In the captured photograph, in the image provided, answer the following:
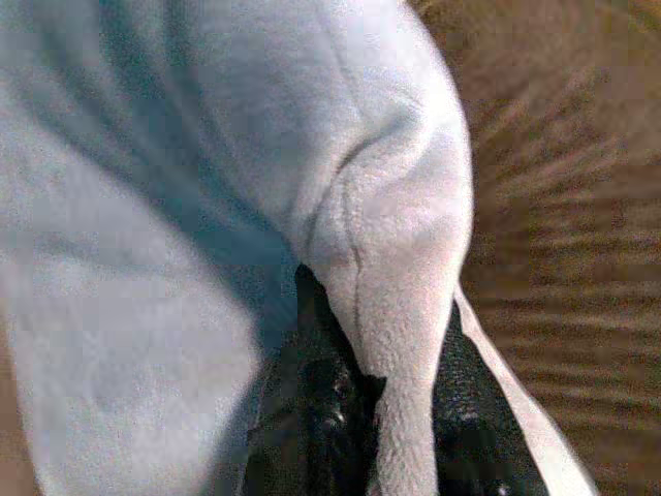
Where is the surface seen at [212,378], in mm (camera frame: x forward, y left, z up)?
(94, 27, -30)

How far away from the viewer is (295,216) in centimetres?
7.0

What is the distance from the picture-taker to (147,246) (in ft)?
0.348

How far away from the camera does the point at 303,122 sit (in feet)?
0.230

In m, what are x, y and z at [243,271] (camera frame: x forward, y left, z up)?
(0.101, 0.021, -0.006)

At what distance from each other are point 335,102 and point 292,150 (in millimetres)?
11

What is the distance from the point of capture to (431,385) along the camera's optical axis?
0.190ft

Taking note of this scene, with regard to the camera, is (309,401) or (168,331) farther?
(168,331)

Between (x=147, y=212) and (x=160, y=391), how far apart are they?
44mm

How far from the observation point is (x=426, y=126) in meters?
0.071

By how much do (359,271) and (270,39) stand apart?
0.143ft

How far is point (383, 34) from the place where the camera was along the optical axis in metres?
0.074

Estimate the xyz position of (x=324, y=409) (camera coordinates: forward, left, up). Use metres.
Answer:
(0.056, 0.001, -0.022)

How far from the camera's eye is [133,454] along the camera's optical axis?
0.293ft

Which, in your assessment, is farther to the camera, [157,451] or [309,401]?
[157,451]

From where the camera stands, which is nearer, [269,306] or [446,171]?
[446,171]

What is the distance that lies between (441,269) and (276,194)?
3.1 centimetres

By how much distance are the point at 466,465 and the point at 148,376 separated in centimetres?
7.2

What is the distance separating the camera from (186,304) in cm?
10.2

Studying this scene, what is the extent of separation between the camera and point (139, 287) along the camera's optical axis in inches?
4.10
